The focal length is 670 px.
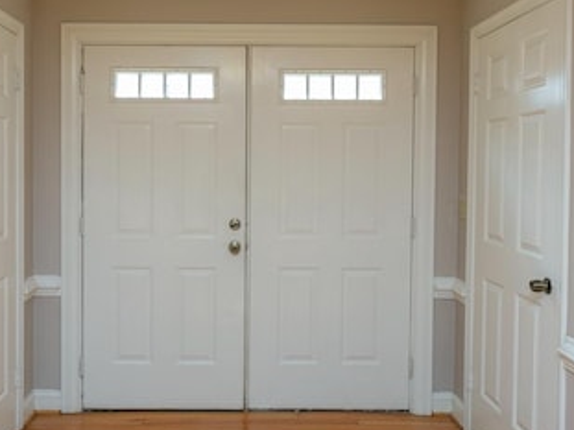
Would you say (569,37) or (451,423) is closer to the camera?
(569,37)

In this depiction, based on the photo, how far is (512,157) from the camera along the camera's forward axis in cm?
300

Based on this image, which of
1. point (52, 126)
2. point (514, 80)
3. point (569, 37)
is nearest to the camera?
point (569, 37)

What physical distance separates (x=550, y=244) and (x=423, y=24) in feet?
5.12

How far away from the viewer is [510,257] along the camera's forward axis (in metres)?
3.02

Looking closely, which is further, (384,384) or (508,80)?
(384,384)

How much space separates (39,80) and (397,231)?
2120 millimetres

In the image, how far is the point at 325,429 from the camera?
358 cm

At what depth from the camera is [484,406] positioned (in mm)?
3387

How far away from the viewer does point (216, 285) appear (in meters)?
3.72

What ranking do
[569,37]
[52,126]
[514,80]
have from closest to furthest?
[569,37]
[514,80]
[52,126]

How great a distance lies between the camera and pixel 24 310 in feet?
11.4

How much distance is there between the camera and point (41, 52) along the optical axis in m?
3.51

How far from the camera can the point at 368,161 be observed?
3.72m

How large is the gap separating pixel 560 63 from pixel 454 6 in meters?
1.28

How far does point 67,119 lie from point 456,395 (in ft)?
8.50

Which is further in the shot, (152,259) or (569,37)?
(152,259)

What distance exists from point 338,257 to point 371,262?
185 millimetres

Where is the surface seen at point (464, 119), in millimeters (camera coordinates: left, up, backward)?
(-934, 514, -3637)

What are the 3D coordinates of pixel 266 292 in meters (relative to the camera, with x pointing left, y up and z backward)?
(0.12, -0.43, -3.75)

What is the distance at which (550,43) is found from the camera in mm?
2622

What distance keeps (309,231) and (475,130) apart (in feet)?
3.34

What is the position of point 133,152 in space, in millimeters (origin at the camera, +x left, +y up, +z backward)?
(841, 344, -3617)
